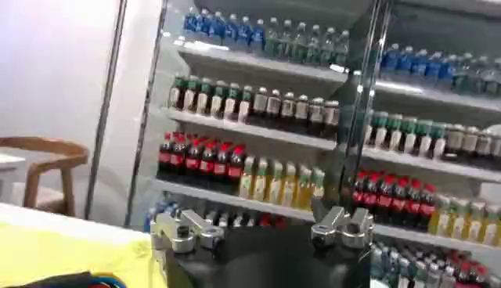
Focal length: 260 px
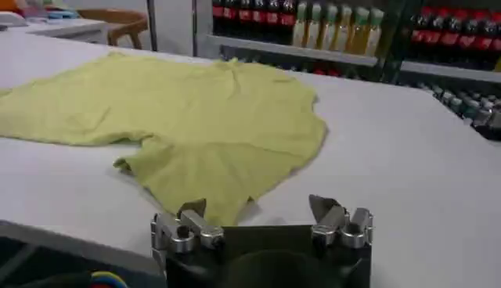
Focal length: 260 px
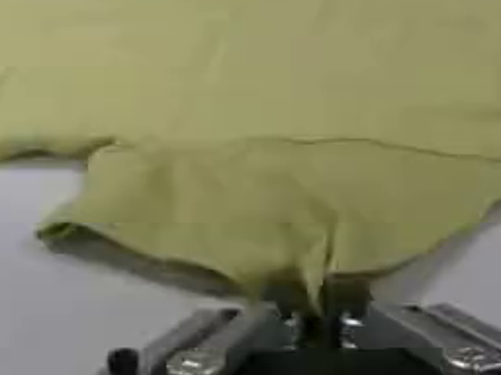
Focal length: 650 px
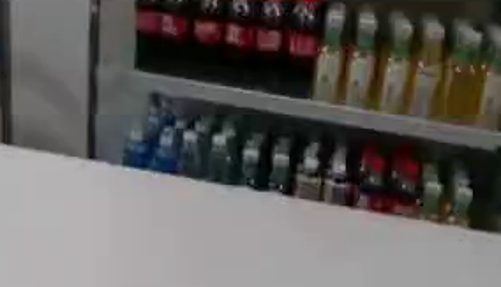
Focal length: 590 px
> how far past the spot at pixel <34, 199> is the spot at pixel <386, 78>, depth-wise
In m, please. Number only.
0.73
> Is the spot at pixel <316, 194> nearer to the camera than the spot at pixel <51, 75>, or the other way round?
spot at pixel <316, 194>
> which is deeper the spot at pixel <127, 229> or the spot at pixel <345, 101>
spot at pixel <345, 101>
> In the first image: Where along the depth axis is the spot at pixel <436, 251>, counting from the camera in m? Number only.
1.44
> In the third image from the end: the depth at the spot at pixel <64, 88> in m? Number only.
0.46
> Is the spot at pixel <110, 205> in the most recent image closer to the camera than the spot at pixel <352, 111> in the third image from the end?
Nope.
